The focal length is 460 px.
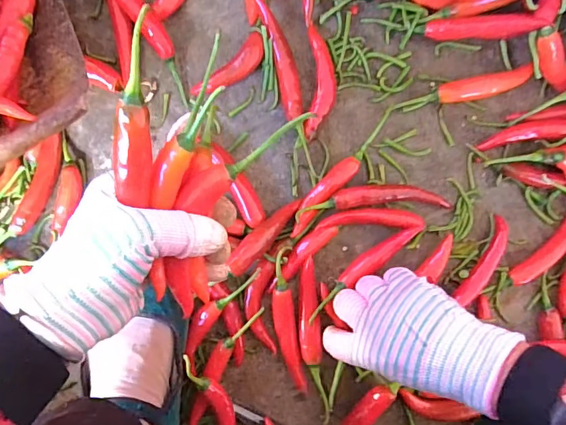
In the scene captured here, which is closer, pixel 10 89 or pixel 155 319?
pixel 10 89

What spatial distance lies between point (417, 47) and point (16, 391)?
1.323ft

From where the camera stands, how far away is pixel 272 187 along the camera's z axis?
426 millimetres

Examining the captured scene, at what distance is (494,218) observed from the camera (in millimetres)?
436

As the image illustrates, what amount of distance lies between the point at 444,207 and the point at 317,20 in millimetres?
201

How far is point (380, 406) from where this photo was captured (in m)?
0.410

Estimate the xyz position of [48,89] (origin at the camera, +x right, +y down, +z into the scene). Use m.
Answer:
(-0.180, -0.093, 0.356)

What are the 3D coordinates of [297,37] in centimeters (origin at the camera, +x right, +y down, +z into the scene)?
(1.2, -15.5, 42.7)

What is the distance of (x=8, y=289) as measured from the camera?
22.4 centimetres

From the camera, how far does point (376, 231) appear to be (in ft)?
1.427

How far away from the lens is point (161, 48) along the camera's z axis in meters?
0.394

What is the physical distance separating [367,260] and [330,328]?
6.9cm

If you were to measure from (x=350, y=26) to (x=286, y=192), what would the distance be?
0.156 metres

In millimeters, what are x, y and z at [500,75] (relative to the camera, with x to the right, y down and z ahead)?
(190, -118, 425)

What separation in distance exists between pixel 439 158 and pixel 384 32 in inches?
4.85

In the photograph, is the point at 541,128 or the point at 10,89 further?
the point at 541,128

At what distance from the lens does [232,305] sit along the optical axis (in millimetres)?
412

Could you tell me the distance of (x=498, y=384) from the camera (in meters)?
0.305

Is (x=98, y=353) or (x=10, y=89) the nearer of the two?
(x=10, y=89)

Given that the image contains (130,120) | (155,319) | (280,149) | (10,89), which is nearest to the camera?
(130,120)

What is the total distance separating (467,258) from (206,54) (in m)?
0.300

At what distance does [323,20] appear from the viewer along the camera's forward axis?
421mm

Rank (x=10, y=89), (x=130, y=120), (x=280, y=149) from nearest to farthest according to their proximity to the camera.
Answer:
(x=130, y=120) < (x=10, y=89) < (x=280, y=149)
